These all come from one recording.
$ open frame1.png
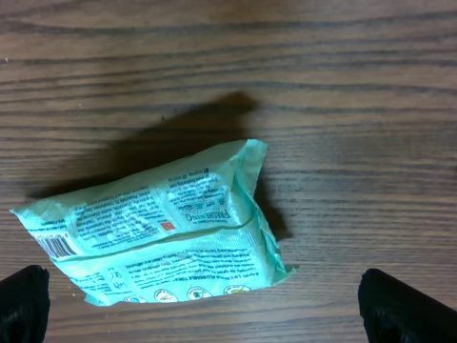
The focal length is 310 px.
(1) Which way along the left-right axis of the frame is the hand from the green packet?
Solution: right
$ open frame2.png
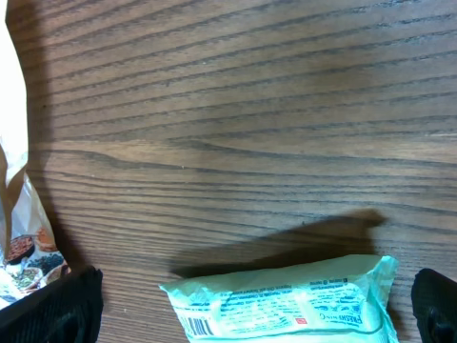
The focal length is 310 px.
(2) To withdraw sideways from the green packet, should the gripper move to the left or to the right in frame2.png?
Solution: left
